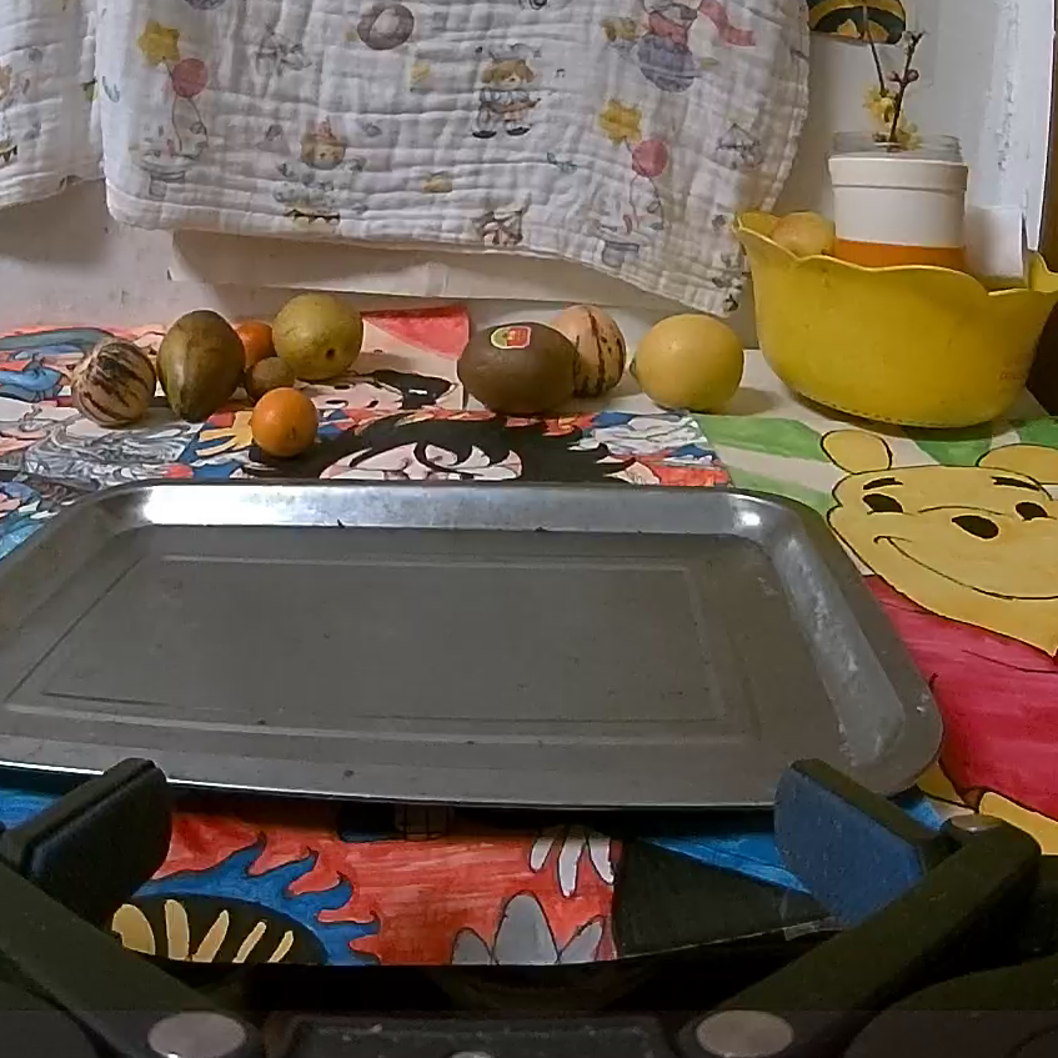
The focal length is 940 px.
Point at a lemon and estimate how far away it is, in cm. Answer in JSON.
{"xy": [691, 364], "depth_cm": 49.5}
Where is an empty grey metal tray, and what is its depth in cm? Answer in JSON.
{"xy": [389, 645], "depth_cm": 29.6}
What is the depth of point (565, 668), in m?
0.279
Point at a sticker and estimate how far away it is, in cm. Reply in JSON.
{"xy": [512, 337], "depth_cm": 48.9}
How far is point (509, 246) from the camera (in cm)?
59.7
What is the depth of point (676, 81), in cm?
53.4
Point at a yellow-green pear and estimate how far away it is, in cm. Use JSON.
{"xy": [316, 335], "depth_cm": 54.0}
